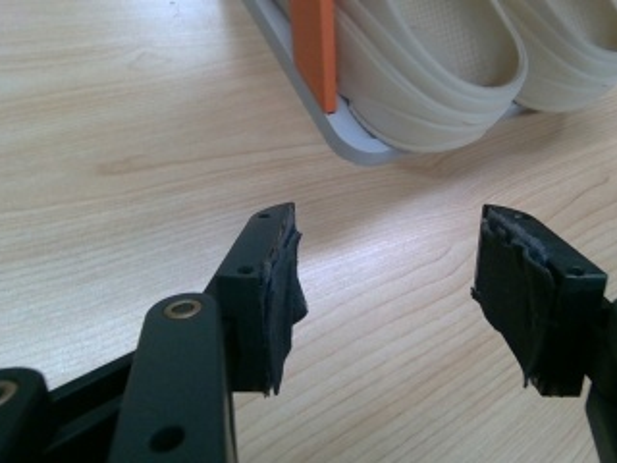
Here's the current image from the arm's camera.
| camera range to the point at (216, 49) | 0.239 metres |
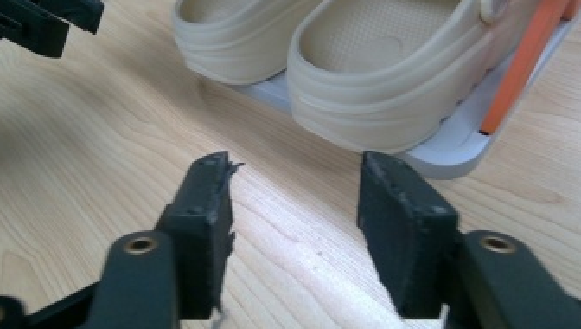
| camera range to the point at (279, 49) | 0.255 metres |
